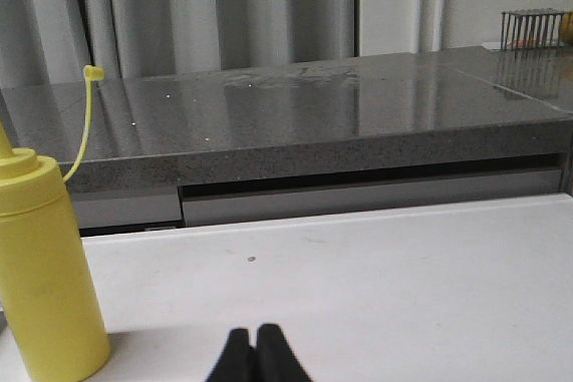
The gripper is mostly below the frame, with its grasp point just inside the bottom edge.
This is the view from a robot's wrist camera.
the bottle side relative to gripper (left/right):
left
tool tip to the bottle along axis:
193 millimeters
